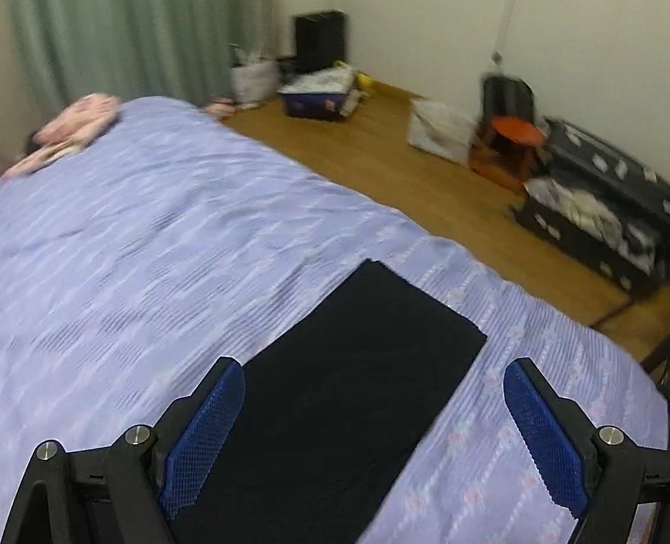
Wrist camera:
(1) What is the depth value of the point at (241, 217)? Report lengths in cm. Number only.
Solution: 57.0
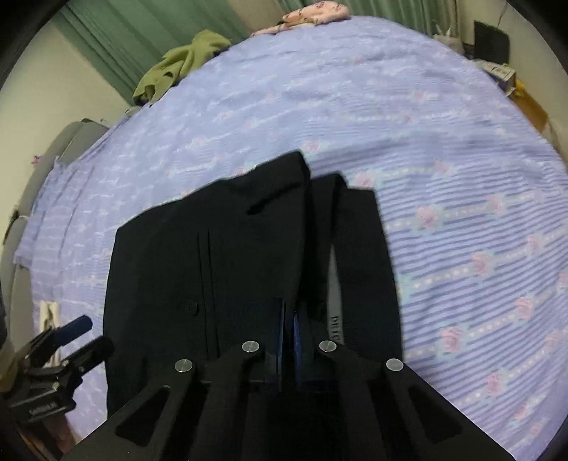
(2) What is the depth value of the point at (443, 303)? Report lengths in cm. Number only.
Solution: 12.3
